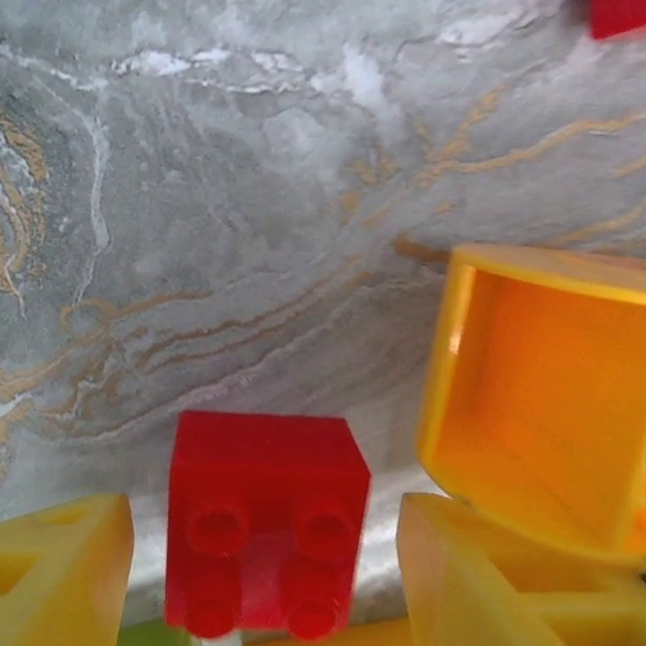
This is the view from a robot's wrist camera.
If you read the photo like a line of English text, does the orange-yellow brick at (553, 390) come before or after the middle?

after

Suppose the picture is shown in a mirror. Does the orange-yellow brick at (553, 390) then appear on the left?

yes

